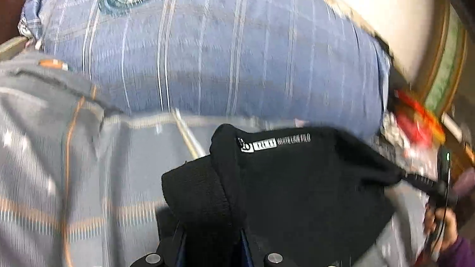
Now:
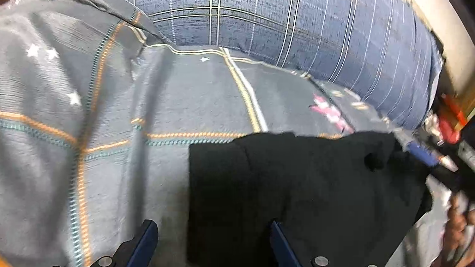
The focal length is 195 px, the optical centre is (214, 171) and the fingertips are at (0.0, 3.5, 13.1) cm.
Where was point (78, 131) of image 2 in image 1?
[58, 216]
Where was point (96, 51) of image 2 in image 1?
[62, 136]
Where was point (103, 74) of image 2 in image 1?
[70, 159]
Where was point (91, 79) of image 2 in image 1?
[61, 165]
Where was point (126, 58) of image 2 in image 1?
[88, 139]
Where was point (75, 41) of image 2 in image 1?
[42, 128]
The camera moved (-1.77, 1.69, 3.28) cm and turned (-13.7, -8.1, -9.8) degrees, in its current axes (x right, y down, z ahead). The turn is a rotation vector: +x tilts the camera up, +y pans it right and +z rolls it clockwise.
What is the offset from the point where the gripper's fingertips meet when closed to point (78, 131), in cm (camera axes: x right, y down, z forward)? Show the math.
Same point in image 1: (58, 216)
Lens distortion: too large to triangulate
Depth by eye ≈ 14.5 cm
Right of the camera ≈ -12.6 cm
Down from the camera ≈ -3.6 cm
Offset = (right, down, depth) - fingertips = (-12.6, -3.6, 14.5) - (0.0, 3.5, 13.1) = (-12.6, -7.1, 1.4) cm
Would closing now pinch that exact spot? no
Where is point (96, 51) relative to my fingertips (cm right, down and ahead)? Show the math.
Same point in image 1: (62, 136)
Lens distortion: too large to triangulate
Depth by eye ≈ 16.9 cm
Right of the camera ≈ -14.1 cm
Down from the camera ≈ -14.3 cm
Offset = (right, down, depth) - fingertips = (-14.1, -14.3, 16.9) - (0.0, 3.5, 13.1) = (-14.1, -17.8, 3.8) cm
Would closing now pinch that exact spot? no
